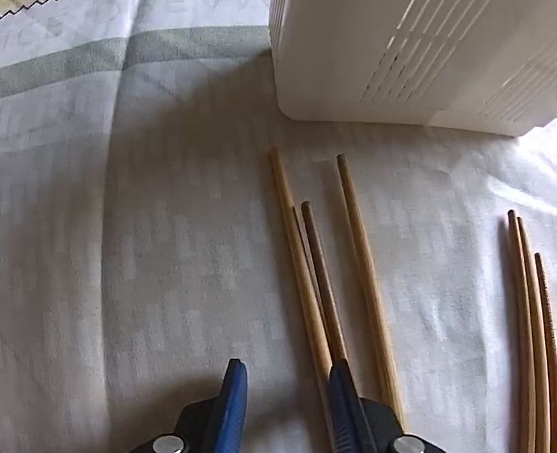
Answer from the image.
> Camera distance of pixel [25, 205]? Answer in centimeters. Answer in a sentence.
It's 13.6 centimetres away.
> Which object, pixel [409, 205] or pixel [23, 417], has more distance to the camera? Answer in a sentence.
Pixel [409, 205] is further away.
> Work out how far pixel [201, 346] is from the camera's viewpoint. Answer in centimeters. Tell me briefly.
About 12.7 centimetres.
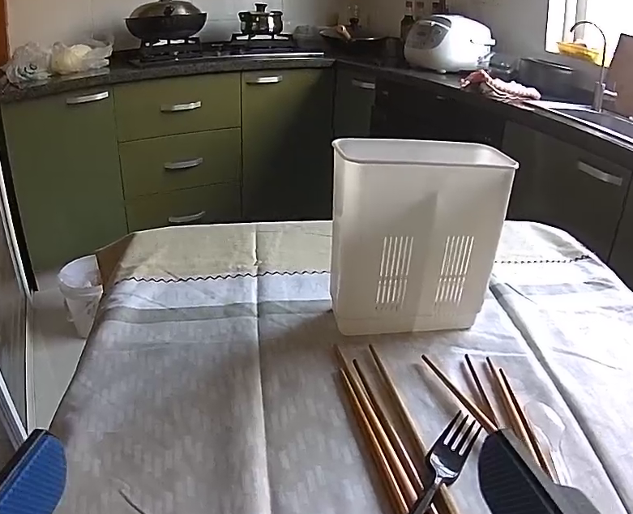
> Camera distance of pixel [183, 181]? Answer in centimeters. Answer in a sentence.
It's 182.1 centimetres away.
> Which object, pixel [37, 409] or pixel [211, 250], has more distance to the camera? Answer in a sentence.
Pixel [37, 409] is further away.
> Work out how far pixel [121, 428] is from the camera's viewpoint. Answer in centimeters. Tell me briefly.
About 31.4 centimetres.
